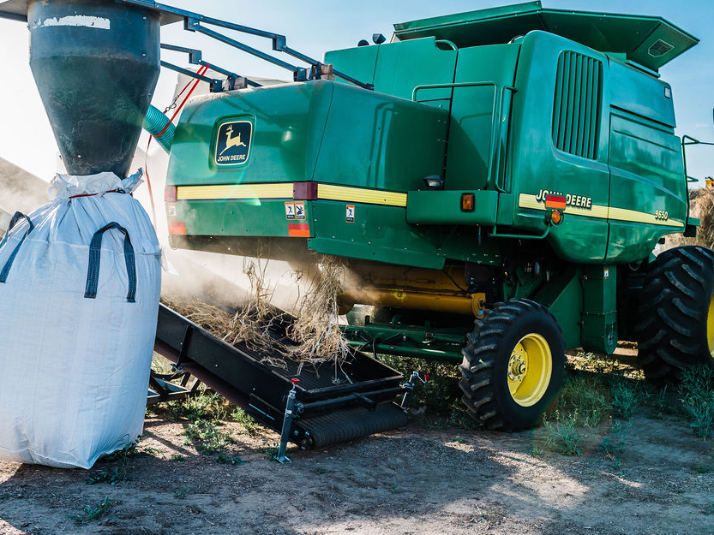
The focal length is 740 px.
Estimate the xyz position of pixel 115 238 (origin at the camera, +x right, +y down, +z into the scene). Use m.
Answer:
(-1.29, -0.16, 3.99)

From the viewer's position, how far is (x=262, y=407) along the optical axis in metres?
4.60

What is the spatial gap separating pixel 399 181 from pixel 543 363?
1802 millimetres

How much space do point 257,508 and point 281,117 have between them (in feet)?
8.07

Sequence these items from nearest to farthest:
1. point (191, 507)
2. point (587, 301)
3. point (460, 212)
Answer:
1. point (191, 507)
2. point (460, 212)
3. point (587, 301)

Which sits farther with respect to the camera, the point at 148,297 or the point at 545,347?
the point at 545,347

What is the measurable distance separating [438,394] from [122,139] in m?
3.23

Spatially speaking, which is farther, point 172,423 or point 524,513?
point 172,423

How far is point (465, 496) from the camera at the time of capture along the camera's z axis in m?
3.90

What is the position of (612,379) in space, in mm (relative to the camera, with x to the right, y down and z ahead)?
(2506, 1102, 7248)

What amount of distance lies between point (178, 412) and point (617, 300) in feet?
14.0

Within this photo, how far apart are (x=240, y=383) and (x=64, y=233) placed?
148 cm

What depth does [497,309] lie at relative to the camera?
5300 mm

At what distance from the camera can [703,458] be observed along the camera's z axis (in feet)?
15.8

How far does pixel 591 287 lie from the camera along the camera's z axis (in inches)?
255

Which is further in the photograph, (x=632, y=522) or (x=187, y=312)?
(x=187, y=312)

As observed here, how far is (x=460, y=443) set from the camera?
4.96 metres

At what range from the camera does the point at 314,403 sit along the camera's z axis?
179 inches

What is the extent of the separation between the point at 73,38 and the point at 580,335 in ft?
15.4

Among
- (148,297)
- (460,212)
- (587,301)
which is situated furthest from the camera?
(587,301)

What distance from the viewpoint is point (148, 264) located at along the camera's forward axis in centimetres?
414

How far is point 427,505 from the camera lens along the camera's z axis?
147 inches

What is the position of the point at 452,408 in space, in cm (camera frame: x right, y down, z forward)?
(75, 111, 580)
